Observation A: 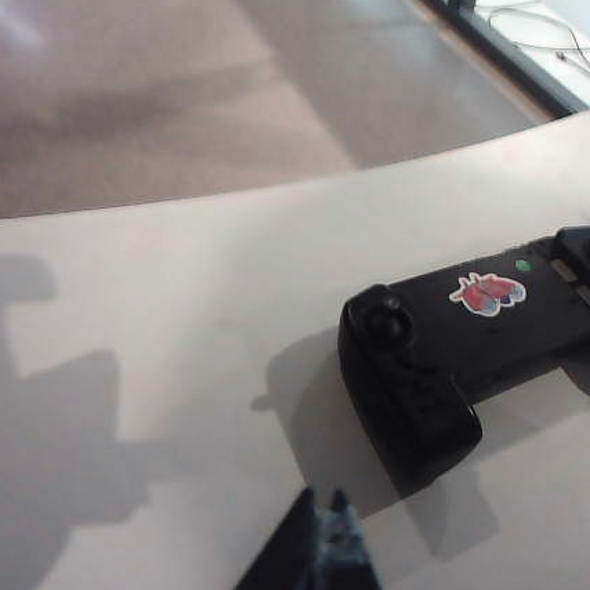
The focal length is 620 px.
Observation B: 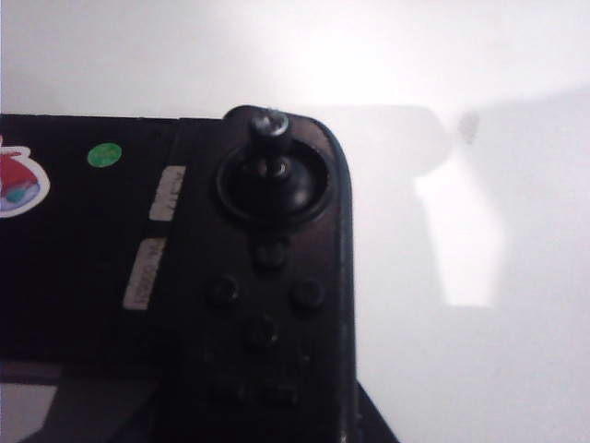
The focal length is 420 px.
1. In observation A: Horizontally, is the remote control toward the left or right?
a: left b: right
b
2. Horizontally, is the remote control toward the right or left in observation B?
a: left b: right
a
